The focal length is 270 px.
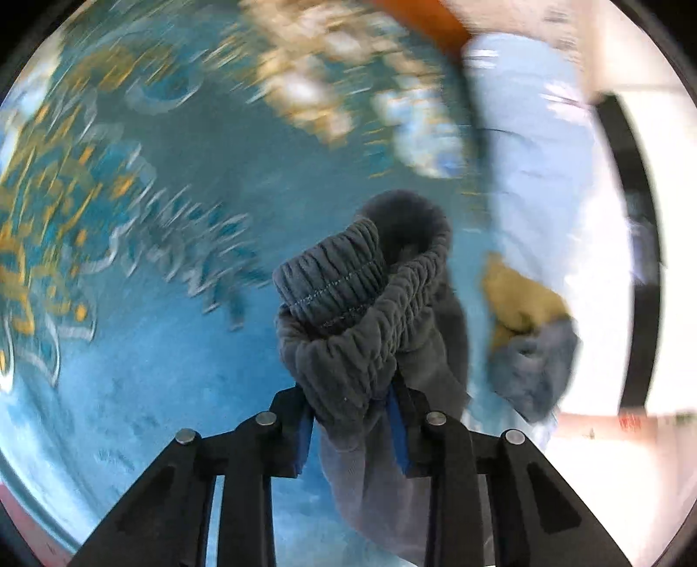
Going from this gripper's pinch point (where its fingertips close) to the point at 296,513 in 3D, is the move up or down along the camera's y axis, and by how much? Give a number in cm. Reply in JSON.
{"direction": "down", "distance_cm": 13.3}

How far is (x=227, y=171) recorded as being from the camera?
0.144 metres

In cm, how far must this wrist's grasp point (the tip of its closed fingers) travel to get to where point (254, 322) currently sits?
6.5

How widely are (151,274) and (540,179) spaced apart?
25.75 inches

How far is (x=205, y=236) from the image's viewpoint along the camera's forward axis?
0.136m

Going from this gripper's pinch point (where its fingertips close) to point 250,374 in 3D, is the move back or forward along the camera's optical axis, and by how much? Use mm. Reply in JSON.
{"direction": "forward", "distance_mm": 21}

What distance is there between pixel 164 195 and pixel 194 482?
142 millimetres

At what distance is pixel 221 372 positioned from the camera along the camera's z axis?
0.458ft

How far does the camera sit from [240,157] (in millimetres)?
149

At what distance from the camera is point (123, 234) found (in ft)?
0.337

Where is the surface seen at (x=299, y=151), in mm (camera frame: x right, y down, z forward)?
(-36, -114, 181)

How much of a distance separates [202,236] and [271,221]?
0.158 ft

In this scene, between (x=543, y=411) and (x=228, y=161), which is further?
(x=543, y=411)

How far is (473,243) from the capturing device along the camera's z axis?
1.246ft

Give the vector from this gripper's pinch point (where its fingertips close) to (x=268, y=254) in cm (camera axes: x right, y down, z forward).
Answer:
(-4.9, -6.4, 3.3)

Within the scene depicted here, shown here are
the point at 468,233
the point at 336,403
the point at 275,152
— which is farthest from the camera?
the point at 468,233

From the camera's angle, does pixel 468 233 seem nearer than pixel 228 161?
No

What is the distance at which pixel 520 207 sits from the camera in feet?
1.473

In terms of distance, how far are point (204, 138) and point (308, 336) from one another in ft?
0.473

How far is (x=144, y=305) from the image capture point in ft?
0.367

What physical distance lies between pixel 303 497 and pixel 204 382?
0.401 ft

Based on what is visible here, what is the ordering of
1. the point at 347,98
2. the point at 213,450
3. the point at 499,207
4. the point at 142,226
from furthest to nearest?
the point at 499,207, the point at 347,98, the point at 142,226, the point at 213,450

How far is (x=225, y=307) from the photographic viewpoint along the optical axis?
14.4 cm

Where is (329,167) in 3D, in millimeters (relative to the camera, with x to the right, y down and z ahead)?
(-14, -109, 199)

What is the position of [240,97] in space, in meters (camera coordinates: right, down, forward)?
(-0.078, -0.150, 0.144)

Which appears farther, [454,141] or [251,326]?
[454,141]

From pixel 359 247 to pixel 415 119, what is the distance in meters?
0.318
